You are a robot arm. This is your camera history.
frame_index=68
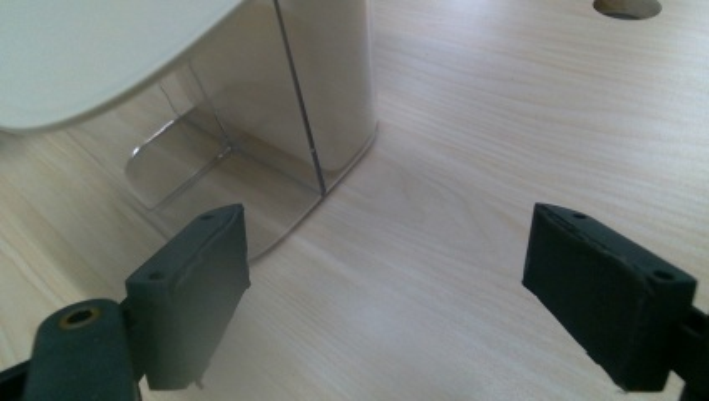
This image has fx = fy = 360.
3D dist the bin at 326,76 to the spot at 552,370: 16 centimeters
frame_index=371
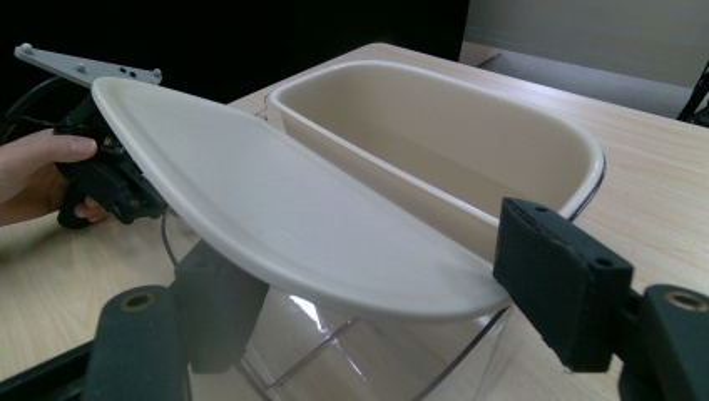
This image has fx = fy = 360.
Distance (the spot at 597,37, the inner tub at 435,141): 165 centimeters
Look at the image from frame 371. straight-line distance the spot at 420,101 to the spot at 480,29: 181 centimeters
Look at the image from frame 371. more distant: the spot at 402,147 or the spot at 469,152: the spot at 402,147
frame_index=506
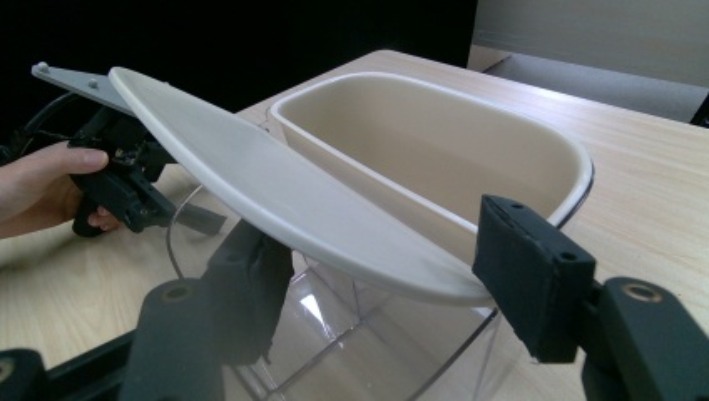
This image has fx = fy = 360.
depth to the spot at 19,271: 34 centimeters
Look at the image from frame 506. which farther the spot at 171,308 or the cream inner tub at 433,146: the cream inner tub at 433,146
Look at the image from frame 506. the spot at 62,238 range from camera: 37 centimeters
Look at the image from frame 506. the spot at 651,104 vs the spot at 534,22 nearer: the spot at 651,104
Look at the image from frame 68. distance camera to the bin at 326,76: 18 centimeters
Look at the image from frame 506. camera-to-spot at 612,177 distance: 33 centimeters
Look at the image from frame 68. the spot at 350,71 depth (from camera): 19 centimeters
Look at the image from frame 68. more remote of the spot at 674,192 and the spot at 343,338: the spot at 674,192
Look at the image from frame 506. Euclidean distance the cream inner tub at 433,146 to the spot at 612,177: 22 centimeters
